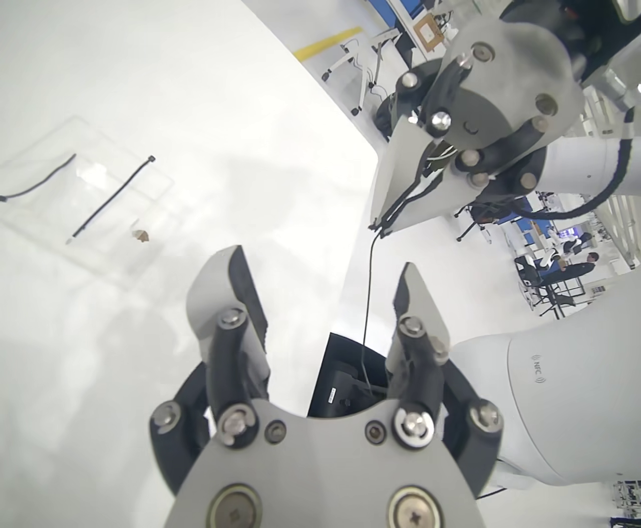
Prompt: What's the length of the vector from the spot at pixel (506,182) to the spot at pixel (535,379)? Measure in mm. Leave out the unit.
Response: 323

Prompt: The spot at pixel (286,328) and the spot at pixel (506,182): which of them is farther from the lens?
Response: spot at pixel (286,328)

Prompt: Where along the depth axis is the spot at pixel (273,275), counting from the camera? Measure in mm. Leave out the unit.
Response: 304

Prompt: Which one's nearer, the spot at pixel (351,87) or the spot at pixel (554,113)?
Response: spot at pixel (554,113)

Prompt: In this picture, how far from the camera is the spot at pixel (419,372)? Measure in mm. Leave out the unit.
Response: 72

Prompt: Tell me if the spot at pixel (535,379) is nearer to the camera than 200 mm. Yes or no?
Response: no

Prompt: distance from the spot at pixel (273,275) to the spot at pixel (351,87)? Measure in mm. Leave out the unit.
Response: 2682

